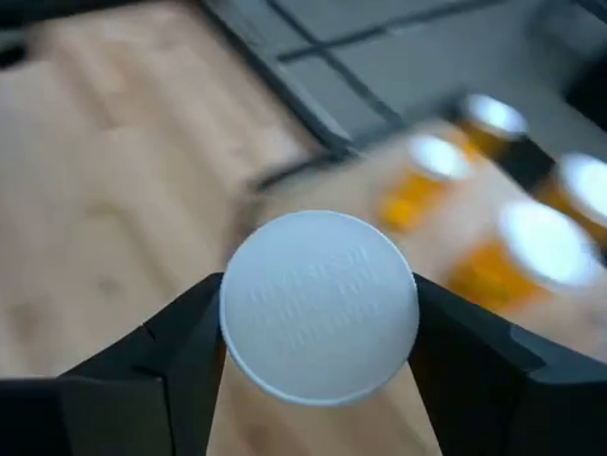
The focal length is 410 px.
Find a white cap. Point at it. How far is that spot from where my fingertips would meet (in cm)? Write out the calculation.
Where the fingertips would meet: pixel (324, 299), depth ≈ 10.9 cm
White cap: pixel (318, 308), depth ≈ 9.0 cm
Ahead = object depth - fingertip depth = 9.0 - 10.9 = -1.9 cm
Right of the fingertips ≈ -0.3 cm
Down from the fingertips ≈ -0.1 cm
Straight-line distance = √(ahead² + right² + down²) = √((-1.9)² + (-0.3)² + (-0.1)²) = 1.9 cm
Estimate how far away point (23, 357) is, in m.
0.312
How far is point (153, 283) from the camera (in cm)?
36.4
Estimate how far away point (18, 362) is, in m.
0.310
